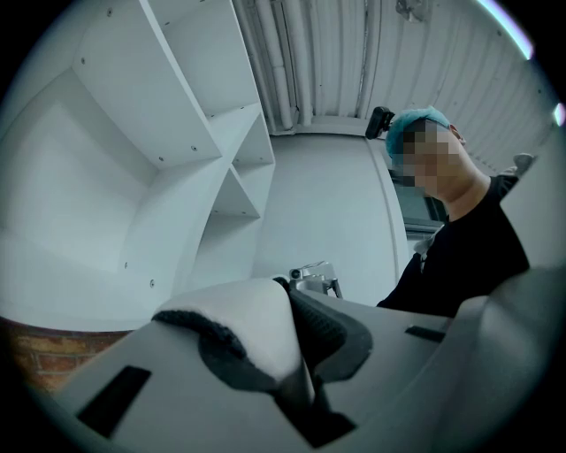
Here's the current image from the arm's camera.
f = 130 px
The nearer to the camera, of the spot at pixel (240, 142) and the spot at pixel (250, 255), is the spot at pixel (240, 142).
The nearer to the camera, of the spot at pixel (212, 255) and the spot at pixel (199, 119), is the spot at pixel (199, 119).
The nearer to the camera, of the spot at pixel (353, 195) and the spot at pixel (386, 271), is the spot at pixel (386, 271).
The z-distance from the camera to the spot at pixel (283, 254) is 77.3 cm.
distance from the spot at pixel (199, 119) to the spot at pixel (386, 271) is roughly 98.6 cm
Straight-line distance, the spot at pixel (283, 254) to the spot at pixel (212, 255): 41.0 cm.
